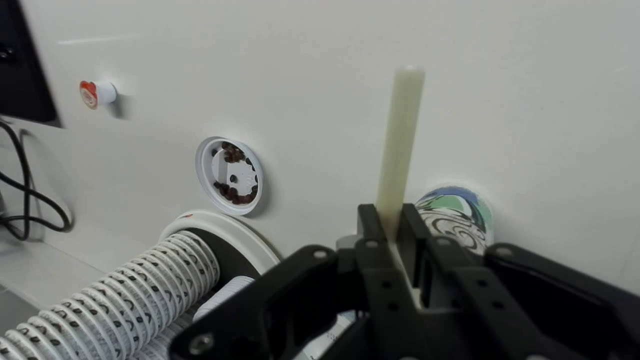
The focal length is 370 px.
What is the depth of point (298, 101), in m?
0.35
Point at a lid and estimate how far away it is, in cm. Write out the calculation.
Location: (227, 165)
Opposite edges: (205, 140), (255, 207)
Size in the image = sqrt((255 - 205)^2 + (207 - 140)^2) = 84 px
Physical size: about 9.8 cm
Depth = focal length * physical size / size in the image = 370 * 9.8 / 84 = 43.2 cm
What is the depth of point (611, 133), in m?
0.24
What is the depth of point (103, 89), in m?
0.47
